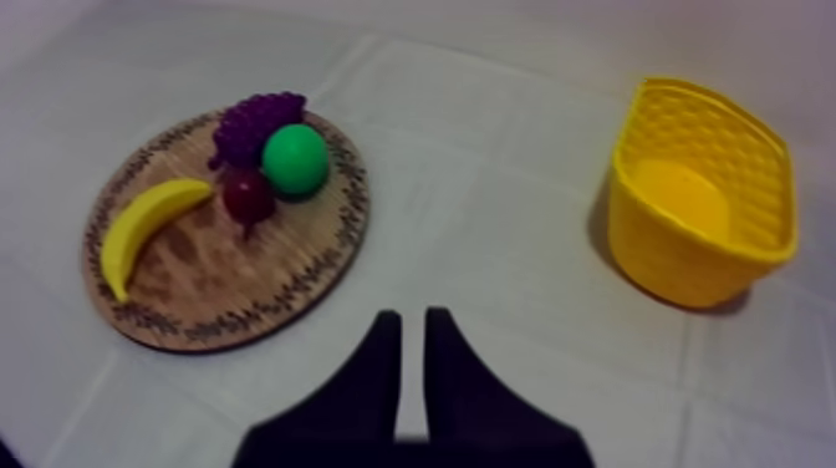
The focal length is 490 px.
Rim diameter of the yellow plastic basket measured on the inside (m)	0.212
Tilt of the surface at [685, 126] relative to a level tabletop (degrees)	84
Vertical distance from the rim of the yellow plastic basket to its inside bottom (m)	0.102
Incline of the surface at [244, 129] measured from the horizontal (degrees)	19
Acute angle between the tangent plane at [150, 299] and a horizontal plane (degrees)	11
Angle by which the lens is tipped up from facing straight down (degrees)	37
